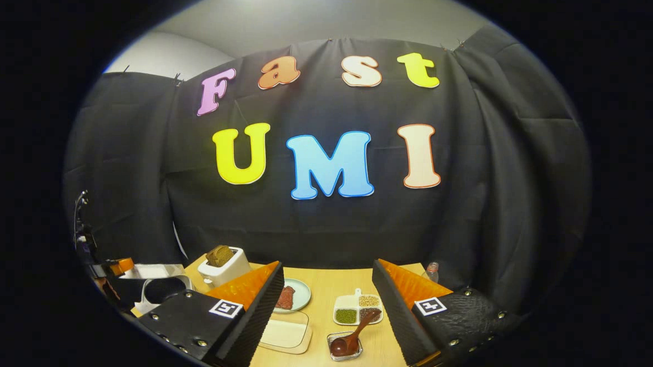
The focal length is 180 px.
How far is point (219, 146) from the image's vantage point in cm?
73.3

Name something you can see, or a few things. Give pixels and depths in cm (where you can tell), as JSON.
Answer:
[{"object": "pale round plate", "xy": [299, 296], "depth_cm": 49.7}, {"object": "white toaster", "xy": [222, 268], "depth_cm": 44.8}, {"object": "shallow clear rectangular tray", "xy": [286, 334]}, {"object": "rice cooker", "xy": [156, 288]}, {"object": "wooden table", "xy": [325, 282], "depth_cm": 57.7}, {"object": "small clear chopstick holder", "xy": [346, 357]}]

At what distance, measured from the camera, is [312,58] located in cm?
66.9

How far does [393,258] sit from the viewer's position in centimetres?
68.4

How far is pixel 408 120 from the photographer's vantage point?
0.638m

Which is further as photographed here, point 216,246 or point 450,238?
point 216,246

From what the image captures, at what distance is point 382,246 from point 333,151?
496 mm

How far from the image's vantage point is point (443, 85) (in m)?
0.594

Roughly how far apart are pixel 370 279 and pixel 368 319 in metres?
0.214

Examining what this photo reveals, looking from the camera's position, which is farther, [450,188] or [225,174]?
[225,174]

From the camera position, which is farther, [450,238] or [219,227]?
[219,227]

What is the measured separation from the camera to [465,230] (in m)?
0.577

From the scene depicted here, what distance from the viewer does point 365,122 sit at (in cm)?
66.4

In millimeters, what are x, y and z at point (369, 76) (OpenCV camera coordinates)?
(194, -554, 652)

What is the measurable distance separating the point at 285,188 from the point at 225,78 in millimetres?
809

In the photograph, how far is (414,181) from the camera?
0.646 metres

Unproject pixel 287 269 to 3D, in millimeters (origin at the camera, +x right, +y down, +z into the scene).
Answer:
(-171, 422, 677)

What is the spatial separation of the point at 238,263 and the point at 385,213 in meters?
0.610
